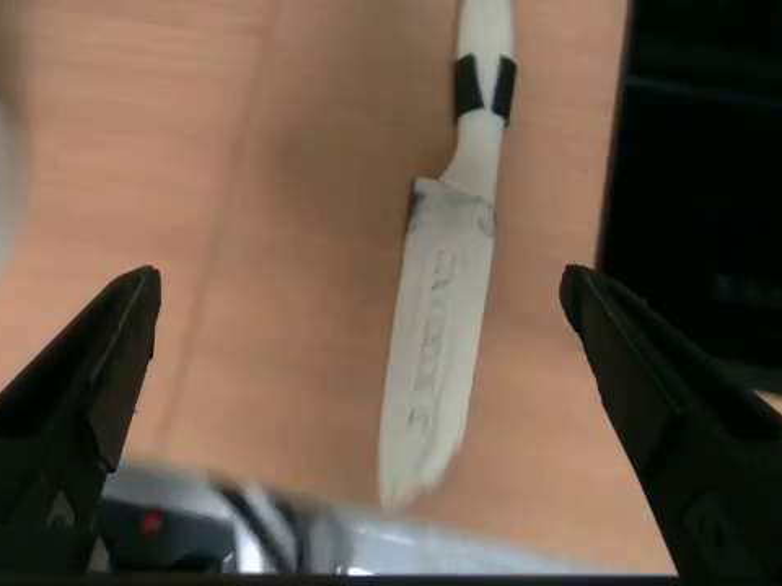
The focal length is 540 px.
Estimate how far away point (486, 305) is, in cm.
28.1
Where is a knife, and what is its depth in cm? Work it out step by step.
Pixel: (448, 246)
Opposite edges: (404, 247), (491, 260)
Size in the image = √((491 − 404)² + (260 − 247)²) = 88 px
Real size ≈ 4.6 cm
Depth = focal length × real size ÷ size in the image = 540 × 4.6 ÷ 88 = 28.2 cm
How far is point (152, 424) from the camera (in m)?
0.28
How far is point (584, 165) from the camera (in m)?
0.29
